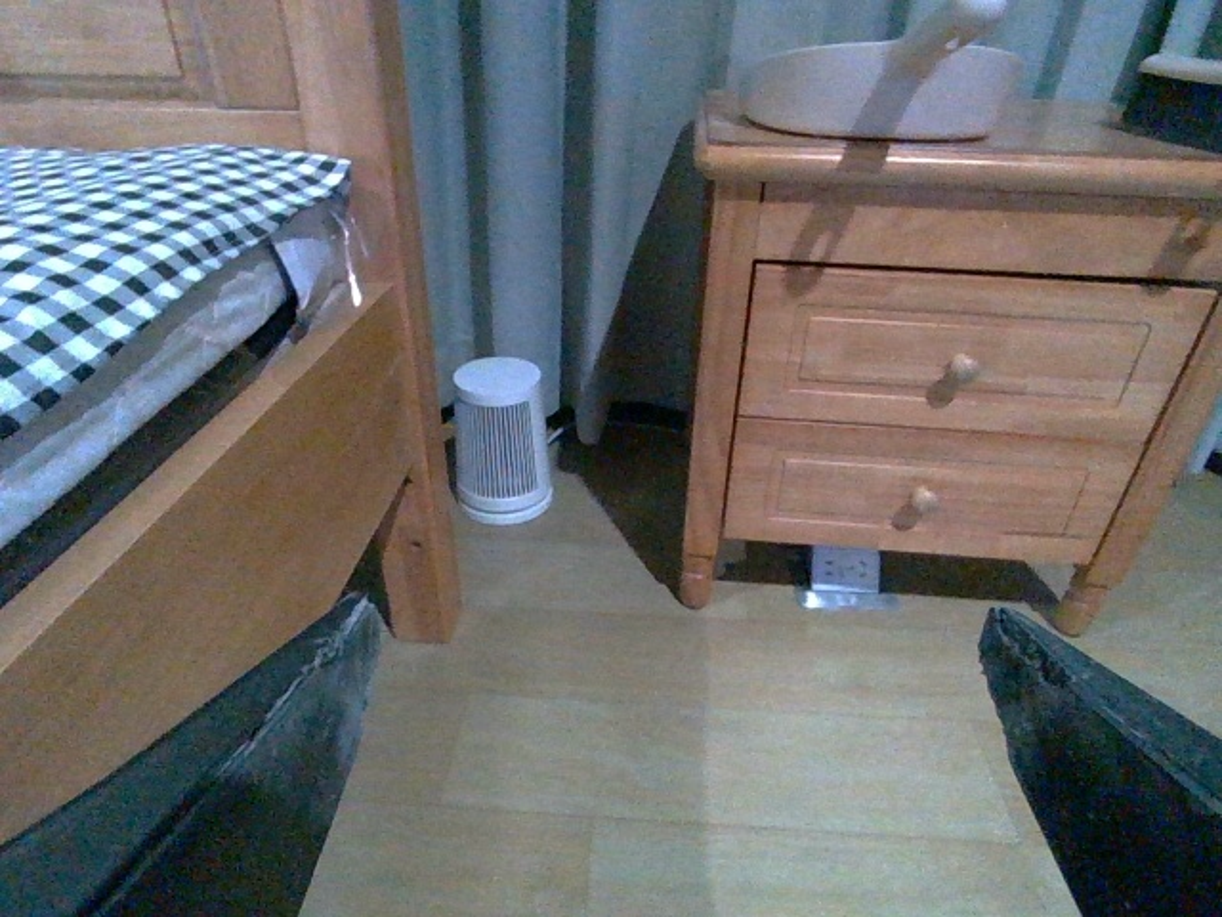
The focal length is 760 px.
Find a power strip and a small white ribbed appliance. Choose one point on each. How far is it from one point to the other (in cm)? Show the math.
Power strip: pixel (841, 574), depth ≈ 89.8 cm
Small white ribbed appliance: pixel (503, 438), depth ≈ 91.6 cm
Offset across the image ≈ 43.1 cm
Depth offset = 91.6 - 89.8 = 1.8 cm
Distance = √(offset across the image² + depth offset²) = √(43.1² + 1.8²) = 43.1 cm
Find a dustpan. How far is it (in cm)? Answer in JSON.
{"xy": [879, 86], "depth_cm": 57.9}
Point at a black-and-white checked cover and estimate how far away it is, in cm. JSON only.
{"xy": [117, 247], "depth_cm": 34.4}
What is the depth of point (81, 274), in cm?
31.9
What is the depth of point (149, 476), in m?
0.322
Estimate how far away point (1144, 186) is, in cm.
57.0
